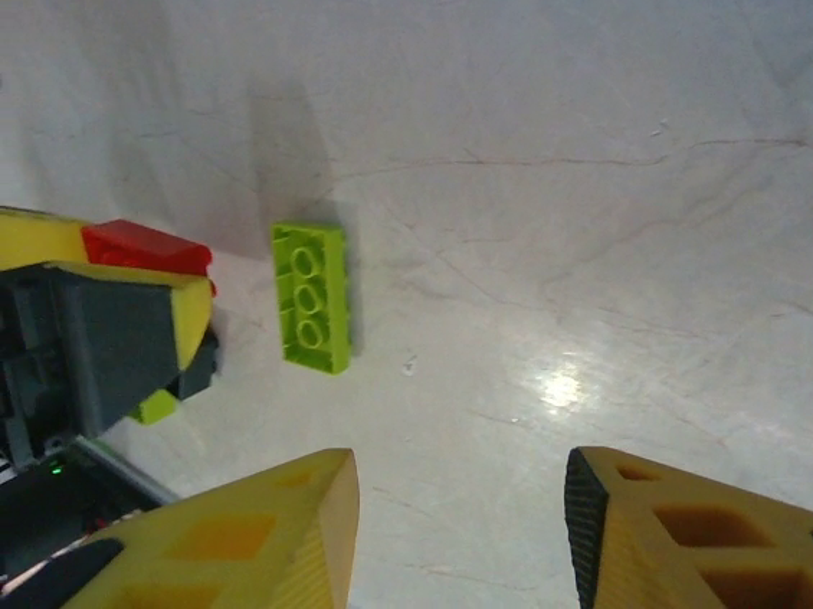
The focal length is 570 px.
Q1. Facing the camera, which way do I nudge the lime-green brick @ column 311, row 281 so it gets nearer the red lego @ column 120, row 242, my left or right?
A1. right

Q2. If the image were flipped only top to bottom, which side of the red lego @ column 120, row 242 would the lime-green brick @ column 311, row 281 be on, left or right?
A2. right

